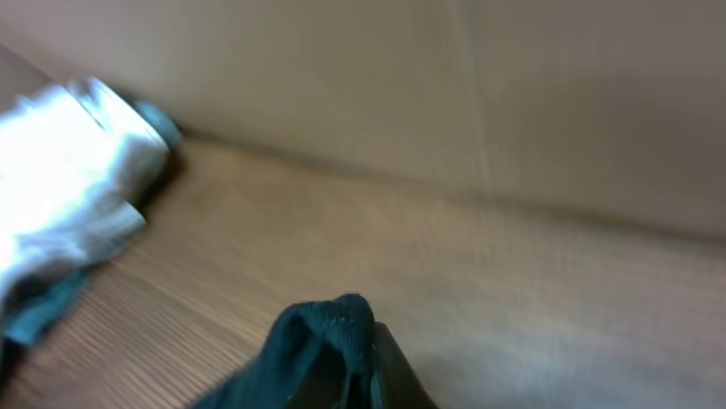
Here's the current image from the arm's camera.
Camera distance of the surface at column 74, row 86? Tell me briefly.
48 cm.
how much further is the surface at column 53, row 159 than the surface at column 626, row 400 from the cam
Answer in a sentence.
The gap is 19 cm.
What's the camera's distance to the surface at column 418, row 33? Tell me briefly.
Somewhere near 18 cm.
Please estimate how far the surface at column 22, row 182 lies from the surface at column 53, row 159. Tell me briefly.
Straight line: 3 cm.
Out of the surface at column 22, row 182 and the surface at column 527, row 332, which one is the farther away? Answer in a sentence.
The surface at column 22, row 182 is deeper.
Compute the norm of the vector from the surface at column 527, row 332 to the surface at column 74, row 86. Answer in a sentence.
It's about 57 cm.
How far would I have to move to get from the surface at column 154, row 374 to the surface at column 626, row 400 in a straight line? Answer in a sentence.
I get 31 cm.
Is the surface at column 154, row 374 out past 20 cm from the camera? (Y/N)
Y
